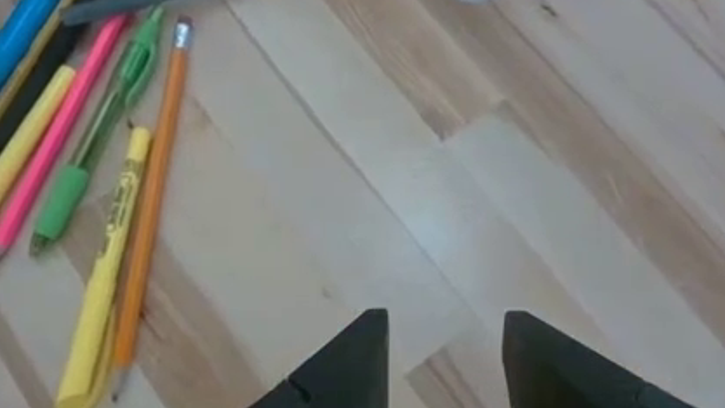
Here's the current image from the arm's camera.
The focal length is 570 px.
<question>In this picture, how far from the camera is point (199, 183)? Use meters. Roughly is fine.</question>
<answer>0.28 meters</answer>
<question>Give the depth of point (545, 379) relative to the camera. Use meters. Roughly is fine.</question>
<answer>0.08 meters</answer>
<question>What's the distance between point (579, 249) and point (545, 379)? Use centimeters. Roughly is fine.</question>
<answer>21 centimeters</answer>
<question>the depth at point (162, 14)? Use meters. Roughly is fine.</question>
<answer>0.30 meters</answer>
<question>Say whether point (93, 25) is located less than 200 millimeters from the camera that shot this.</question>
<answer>No</answer>
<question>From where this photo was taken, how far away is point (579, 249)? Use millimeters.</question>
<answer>274 millimeters</answer>
